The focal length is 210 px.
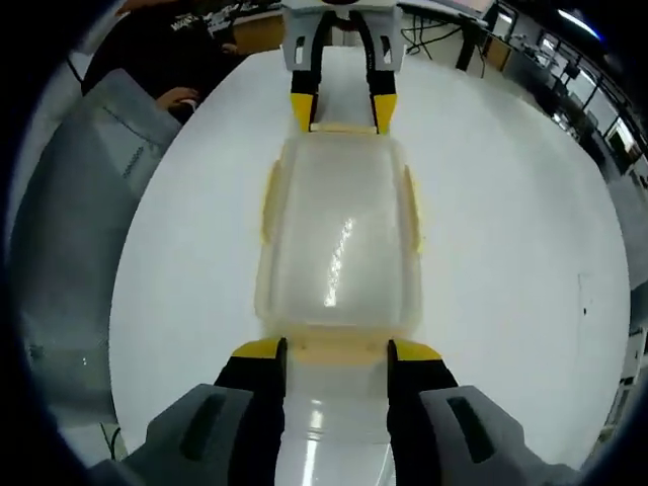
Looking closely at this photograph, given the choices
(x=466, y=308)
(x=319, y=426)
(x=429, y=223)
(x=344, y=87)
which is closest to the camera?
(x=319, y=426)

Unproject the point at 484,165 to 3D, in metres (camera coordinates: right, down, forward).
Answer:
(0.169, -0.090, 0.183)

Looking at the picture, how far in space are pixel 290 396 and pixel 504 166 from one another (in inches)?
12.47

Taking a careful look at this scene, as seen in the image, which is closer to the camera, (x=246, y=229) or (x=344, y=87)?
(x=246, y=229)

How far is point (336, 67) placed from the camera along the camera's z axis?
0.256 meters

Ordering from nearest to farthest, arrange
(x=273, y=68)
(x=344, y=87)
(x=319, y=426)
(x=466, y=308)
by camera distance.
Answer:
(x=319, y=426)
(x=466, y=308)
(x=344, y=87)
(x=273, y=68)

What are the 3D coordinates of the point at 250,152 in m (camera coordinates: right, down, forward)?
(-0.081, -0.093, 0.187)

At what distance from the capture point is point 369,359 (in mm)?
125

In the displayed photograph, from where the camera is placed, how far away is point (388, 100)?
14.6 cm

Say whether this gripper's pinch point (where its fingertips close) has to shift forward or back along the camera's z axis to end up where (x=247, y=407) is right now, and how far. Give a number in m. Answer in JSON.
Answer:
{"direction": "back", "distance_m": 0.080}

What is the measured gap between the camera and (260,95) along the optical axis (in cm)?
22.7

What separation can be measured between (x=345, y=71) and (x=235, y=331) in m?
0.362

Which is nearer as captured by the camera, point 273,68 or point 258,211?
point 258,211

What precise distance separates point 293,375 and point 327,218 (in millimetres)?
114

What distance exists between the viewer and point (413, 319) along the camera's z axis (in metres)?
0.133

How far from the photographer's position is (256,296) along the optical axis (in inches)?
5.51

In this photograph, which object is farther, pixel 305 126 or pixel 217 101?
pixel 217 101

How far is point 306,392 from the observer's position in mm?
118

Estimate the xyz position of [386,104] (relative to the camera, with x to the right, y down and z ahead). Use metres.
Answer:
(0.045, -0.121, 0.150)

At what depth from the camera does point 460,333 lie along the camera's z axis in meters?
0.129

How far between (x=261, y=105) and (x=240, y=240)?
0.184 metres

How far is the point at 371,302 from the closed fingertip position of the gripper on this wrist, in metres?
0.025

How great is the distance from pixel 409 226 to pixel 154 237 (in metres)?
0.234

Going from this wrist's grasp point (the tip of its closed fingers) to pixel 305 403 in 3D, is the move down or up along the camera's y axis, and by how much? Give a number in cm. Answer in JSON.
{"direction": "down", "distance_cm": 5.0}

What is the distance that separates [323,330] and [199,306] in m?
0.096

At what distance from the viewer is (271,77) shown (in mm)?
249

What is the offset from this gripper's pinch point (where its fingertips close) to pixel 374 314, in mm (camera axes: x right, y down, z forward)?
(16, -11, 7)
